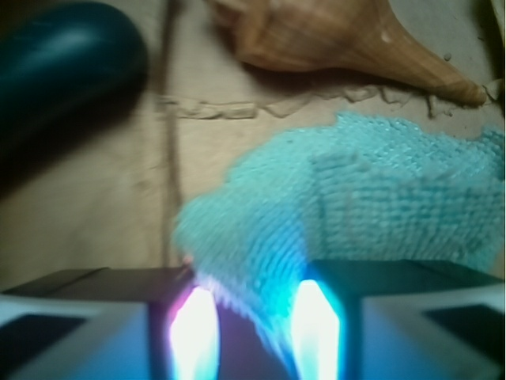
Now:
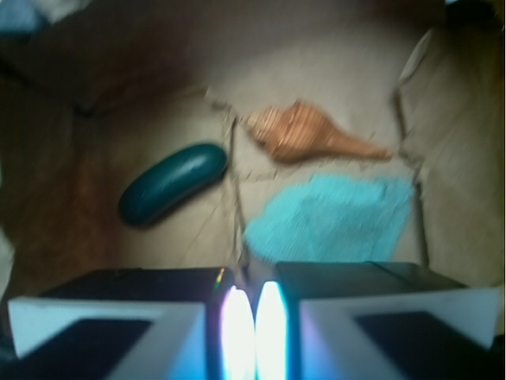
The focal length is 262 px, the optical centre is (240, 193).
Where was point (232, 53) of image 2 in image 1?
out of view
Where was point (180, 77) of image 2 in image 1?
out of view
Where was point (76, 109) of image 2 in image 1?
out of view
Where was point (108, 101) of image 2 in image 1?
out of view
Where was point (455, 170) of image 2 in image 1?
out of view
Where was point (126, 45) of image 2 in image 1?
out of view
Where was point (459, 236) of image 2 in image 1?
out of view
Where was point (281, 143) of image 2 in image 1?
[281, 5]
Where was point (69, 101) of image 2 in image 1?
out of view
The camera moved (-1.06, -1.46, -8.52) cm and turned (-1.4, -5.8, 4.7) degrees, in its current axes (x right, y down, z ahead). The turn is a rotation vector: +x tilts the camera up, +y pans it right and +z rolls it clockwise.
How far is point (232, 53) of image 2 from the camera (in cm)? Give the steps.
Match in image 1: out of view, so can't triangulate
Depth by eye ≈ 15.8 cm
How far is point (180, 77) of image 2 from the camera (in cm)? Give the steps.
Match in image 1: out of view, so can't triangulate
Depth by eye ≈ 16.3 cm
